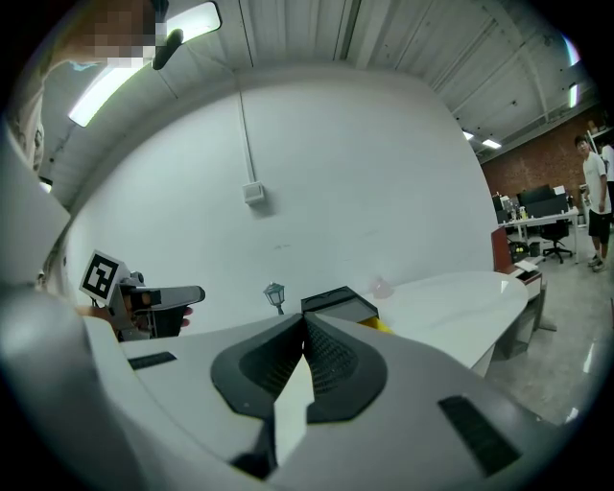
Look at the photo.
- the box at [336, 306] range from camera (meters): 0.468
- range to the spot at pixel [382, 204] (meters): 0.666
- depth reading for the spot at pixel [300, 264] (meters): 0.628
